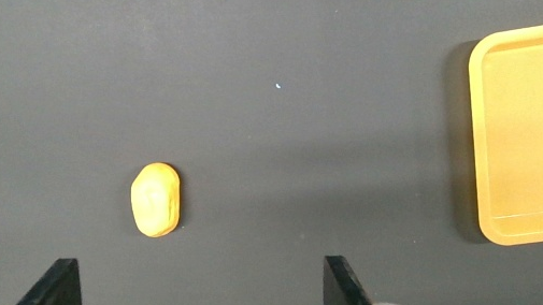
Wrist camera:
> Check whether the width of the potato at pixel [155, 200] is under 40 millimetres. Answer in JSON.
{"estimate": false}
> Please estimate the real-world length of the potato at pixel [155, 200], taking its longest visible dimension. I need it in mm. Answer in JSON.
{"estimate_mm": 93}
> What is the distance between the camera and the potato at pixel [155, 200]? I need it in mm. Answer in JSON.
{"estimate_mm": 500}
